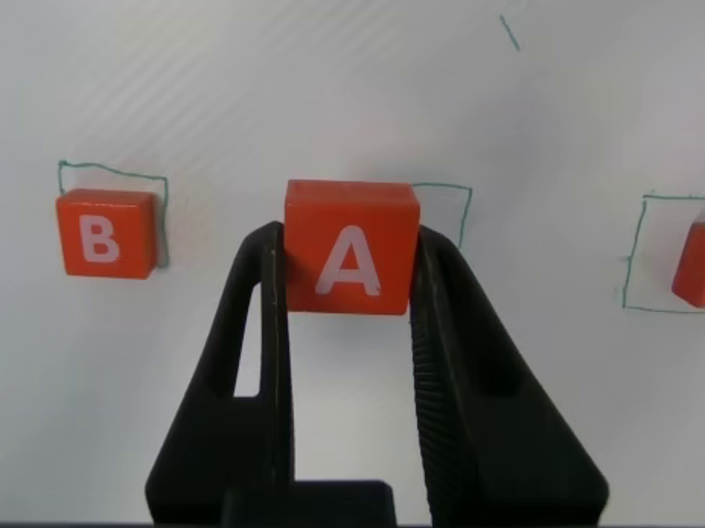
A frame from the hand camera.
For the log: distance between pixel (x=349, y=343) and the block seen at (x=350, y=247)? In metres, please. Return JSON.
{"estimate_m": 0.102}
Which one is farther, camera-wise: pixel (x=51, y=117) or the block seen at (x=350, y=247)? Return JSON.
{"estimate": "pixel (x=51, y=117)"}
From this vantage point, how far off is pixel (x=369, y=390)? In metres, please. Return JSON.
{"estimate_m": 0.217}
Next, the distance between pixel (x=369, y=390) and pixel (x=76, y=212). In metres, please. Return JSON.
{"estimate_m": 0.138}
